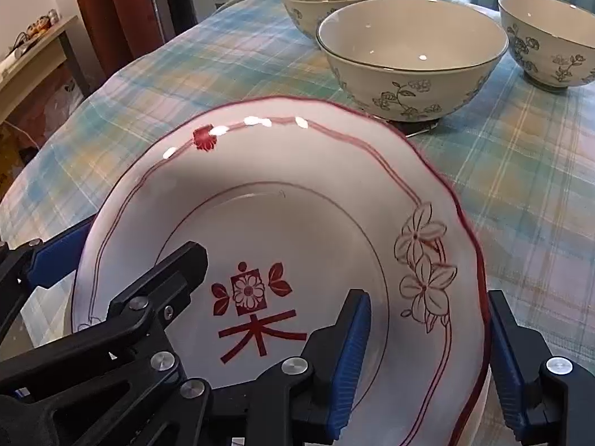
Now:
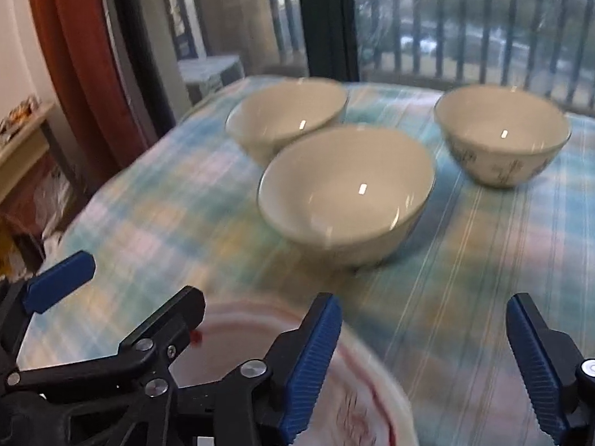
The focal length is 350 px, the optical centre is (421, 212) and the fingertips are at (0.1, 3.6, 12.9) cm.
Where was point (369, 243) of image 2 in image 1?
[438, 79]
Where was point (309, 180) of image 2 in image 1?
[371, 35]
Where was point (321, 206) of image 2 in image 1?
[382, 58]
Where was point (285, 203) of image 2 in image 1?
[346, 47]
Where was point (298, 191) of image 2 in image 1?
[359, 43]
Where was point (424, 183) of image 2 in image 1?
[495, 46]
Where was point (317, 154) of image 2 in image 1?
[382, 13]
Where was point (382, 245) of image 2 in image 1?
[451, 86]
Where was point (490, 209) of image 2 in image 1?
[544, 105]
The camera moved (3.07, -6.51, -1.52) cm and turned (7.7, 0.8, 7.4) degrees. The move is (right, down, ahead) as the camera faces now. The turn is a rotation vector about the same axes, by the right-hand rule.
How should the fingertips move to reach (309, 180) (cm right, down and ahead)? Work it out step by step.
Match in image 1: (371, 35)
Lens distortion: too large to triangulate
Estimated depth ≈ 26.6 cm
Right of the camera ≈ -8.9 cm
Down from the camera ≈ -2.6 cm
Offset = (right, down, depth) - fingertips = (-8.9, -2.6, 26.6) - (0.1, 3.6, 12.9) = (-9.0, -6.2, 13.7) cm
Between the fingers? no
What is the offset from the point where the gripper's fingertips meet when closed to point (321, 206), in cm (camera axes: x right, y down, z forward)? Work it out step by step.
Match in image 1: (382, 58)
Lens distortion: too large to triangulate
Estimated depth ≈ 27.2 cm
Right of the camera ≈ -8.0 cm
Down from the camera ≈ -0.5 cm
Offset = (right, down, depth) - fingertips = (-8.0, -0.5, 27.2) - (0.1, 3.6, 12.9) = (-8.1, -4.1, 14.3) cm
Between the fingers? no
